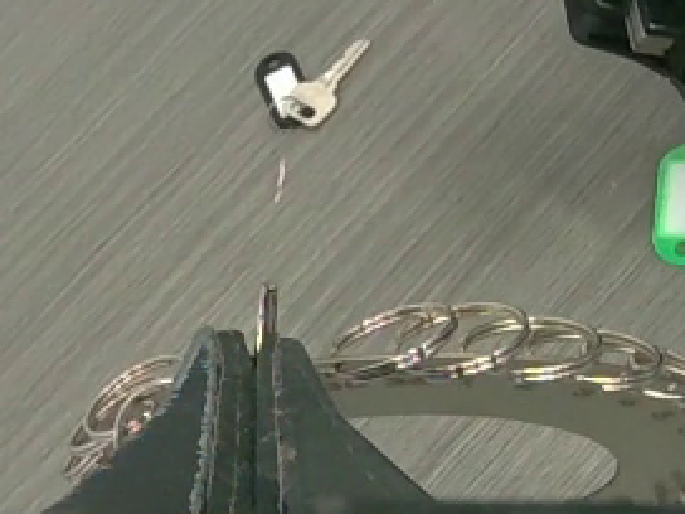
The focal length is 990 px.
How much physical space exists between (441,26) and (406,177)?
81 millimetres

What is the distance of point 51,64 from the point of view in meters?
0.542

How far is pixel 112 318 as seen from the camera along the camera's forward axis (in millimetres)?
446

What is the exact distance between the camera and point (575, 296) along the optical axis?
37.5cm

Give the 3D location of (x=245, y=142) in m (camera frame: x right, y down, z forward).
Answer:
(-0.046, -0.054, 0.465)

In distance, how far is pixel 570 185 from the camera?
0.397m

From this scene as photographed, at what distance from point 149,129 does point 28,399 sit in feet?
0.477

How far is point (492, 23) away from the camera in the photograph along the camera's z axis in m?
0.447

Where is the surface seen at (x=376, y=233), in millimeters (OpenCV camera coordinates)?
(14, -10, 418)

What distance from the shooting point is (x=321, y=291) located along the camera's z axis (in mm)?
415

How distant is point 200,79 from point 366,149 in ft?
0.356

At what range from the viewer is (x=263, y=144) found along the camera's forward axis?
46.2 cm

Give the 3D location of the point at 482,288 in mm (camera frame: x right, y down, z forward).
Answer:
(54, 12, 390)

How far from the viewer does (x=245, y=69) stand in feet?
1.599

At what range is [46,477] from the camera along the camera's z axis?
16.54 inches
